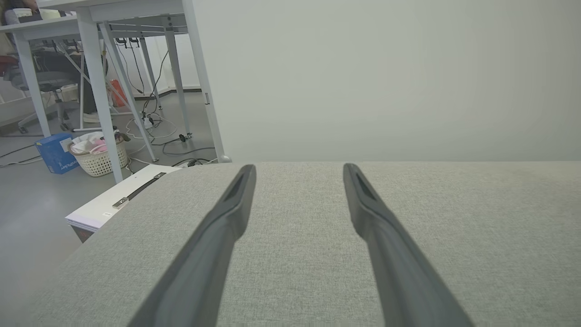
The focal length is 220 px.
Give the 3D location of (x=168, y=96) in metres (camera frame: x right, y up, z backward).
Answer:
(-1.649, 0.807, -2.958)

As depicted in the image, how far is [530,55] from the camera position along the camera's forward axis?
0.485 meters

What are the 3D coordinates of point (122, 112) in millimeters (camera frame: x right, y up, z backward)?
(-1836, 473, -2360)

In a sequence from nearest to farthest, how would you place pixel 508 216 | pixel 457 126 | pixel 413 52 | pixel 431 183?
pixel 508 216
pixel 431 183
pixel 413 52
pixel 457 126

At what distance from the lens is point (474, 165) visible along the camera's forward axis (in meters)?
0.426

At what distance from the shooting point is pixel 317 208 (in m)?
0.318

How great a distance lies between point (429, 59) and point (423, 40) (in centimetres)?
4.7

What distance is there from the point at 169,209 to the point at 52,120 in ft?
9.315

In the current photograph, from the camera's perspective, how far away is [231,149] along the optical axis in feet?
2.464

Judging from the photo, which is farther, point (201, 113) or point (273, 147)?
point (201, 113)

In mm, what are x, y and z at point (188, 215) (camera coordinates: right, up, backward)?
(-154, -89, -330)

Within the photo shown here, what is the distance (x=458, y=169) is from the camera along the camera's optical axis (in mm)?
404

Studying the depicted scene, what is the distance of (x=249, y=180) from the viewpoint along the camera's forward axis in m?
0.094

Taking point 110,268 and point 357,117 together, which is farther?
point 357,117

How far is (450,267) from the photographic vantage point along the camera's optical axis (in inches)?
8.84

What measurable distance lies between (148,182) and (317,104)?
0.646 meters

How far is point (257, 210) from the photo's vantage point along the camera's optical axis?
323mm

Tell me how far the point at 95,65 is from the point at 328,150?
92.7cm

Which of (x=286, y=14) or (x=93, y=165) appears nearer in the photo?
(x=286, y=14)

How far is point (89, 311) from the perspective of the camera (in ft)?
0.695

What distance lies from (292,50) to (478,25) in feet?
1.402

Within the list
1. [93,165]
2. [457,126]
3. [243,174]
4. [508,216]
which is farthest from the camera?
[93,165]

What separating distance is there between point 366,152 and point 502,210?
394 mm
